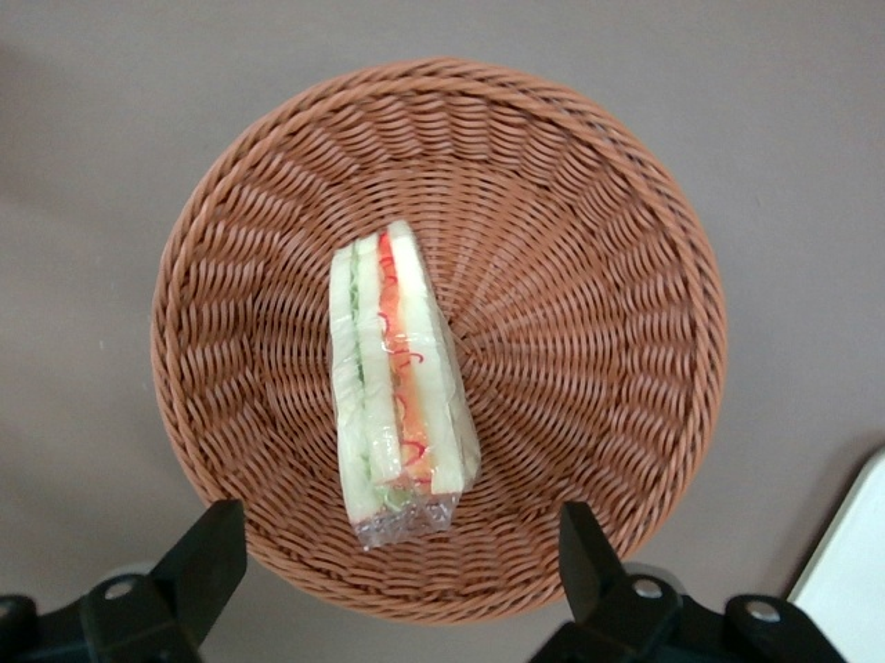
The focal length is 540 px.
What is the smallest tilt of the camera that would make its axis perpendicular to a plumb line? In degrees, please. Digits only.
81
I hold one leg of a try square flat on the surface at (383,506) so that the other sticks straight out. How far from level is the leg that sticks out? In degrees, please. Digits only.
68
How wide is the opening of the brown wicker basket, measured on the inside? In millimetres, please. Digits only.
275
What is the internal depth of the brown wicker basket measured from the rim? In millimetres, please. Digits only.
44
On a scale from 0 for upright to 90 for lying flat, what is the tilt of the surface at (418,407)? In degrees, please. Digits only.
46
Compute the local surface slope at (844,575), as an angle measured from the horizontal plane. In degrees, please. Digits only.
0
